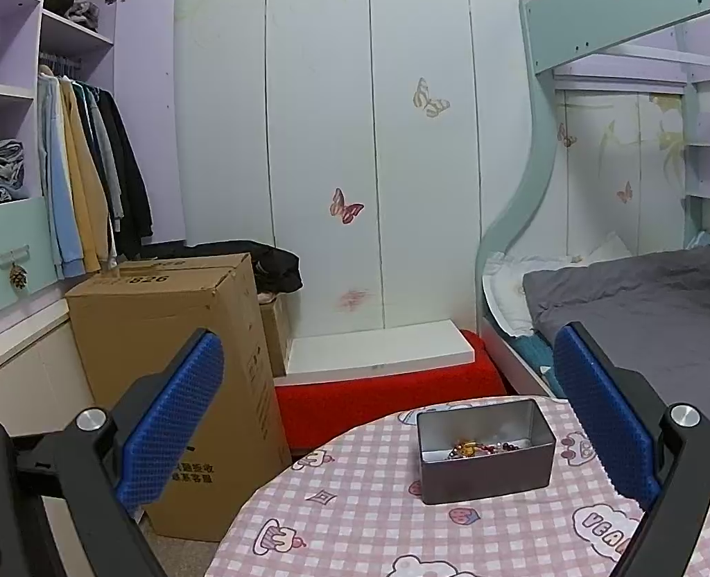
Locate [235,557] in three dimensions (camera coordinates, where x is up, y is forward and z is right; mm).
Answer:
(-274, 355, -122)

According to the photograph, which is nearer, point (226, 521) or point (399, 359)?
point (226, 521)

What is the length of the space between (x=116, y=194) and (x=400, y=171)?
994 millimetres

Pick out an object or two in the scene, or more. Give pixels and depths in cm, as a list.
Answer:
- white board [387,372]: 139.4 cm
- cardboard box [134,325]: 89.1 cm
- pink checked cloth [359,559]: 35.4 cm
- grey mattress [699,309]: 103.6 cm
- grey metal tin [484,465]: 39.7 cm

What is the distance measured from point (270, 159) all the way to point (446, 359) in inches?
36.49

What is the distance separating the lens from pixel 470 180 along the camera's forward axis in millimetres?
1526

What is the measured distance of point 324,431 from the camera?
4.548ft

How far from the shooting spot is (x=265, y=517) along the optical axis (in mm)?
415

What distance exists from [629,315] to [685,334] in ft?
0.70

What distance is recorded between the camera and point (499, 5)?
1323 mm

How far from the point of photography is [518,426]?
48.3 cm

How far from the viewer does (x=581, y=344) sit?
0.319ft

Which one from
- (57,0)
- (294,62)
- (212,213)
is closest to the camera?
(57,0)

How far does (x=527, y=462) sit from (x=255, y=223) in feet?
4.38

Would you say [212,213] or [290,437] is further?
[212,213]

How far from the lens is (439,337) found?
153.0 centimetres

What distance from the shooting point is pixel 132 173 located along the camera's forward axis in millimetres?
1284

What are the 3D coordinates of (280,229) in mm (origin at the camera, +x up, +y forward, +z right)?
(213, 1552, -274)
